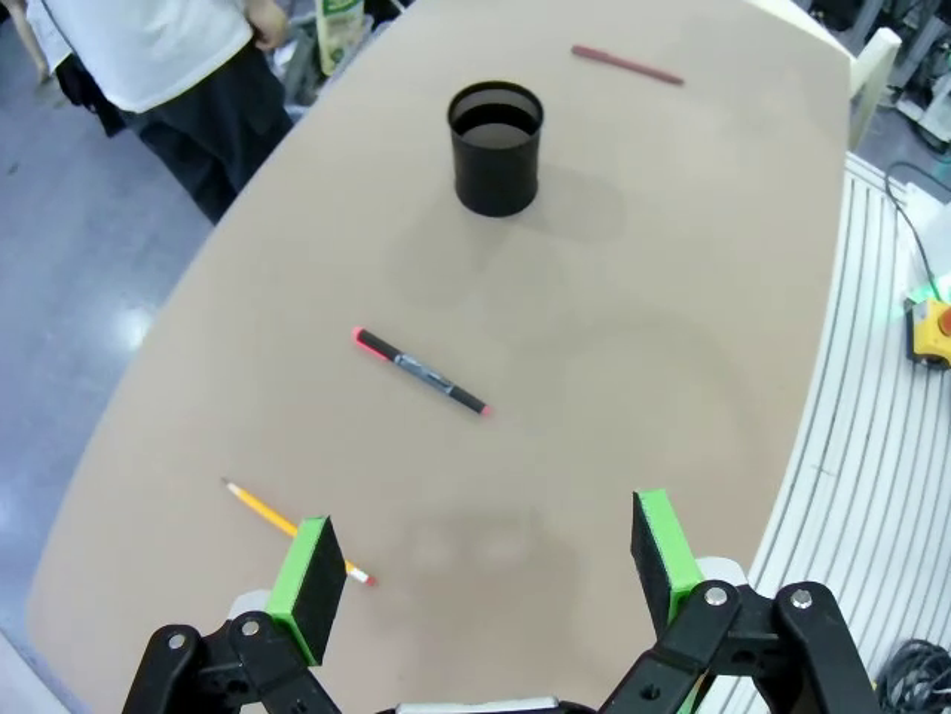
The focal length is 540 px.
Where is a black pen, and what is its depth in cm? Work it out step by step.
Position in the image: (364, 338)
Edges: (352, 331), (489, 411)
Span in the image = √((489 − 352)² + (411 − 331)²) = 159 px
Real span ≈ 13.8 cm
Distance from the camera = focal length × real span ÷ span in the image = 540 × 13.8 ÷ 159 = 46.9 cm
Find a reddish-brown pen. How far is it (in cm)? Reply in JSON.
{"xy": [589, 52], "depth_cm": 56.7}
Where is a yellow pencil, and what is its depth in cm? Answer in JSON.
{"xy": [248, 499], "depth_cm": 42.4}
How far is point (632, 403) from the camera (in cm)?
44.3
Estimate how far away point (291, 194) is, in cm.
52.3
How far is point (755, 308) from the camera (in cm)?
46.5
